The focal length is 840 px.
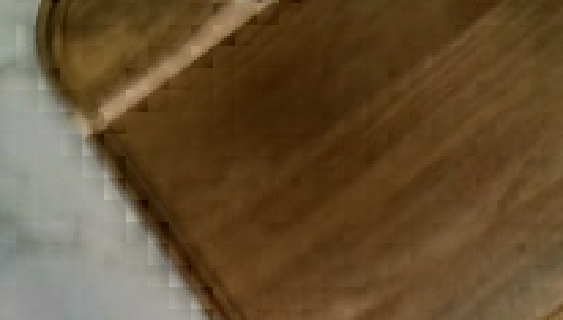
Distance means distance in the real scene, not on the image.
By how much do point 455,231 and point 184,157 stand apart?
0.143m

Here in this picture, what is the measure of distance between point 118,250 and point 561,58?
24.6cm

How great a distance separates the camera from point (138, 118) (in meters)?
0.449

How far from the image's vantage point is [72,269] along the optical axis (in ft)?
1.472

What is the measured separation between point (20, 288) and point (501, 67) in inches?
10.85

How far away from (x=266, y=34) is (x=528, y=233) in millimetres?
167

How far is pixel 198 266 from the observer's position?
42.7 centimetres

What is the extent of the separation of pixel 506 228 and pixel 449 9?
0.375 ft

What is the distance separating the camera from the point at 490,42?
422 millimetres

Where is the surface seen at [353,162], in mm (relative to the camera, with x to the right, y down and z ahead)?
(36, 1, 422)

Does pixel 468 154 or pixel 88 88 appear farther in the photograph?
pixel 88 88

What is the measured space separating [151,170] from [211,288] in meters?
0.070

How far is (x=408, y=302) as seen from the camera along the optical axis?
40.4 cm

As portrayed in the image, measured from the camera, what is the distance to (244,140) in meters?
0.435

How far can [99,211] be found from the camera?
45.1cm

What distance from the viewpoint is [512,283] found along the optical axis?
0.399 meters

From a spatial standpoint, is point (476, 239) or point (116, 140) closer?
point (476, 239)

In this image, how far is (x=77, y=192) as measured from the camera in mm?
455

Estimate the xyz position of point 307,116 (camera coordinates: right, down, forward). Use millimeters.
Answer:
(13, -22, 431)

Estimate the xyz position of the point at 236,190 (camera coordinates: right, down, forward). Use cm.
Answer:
(-2.3, 1.5, 42.9)
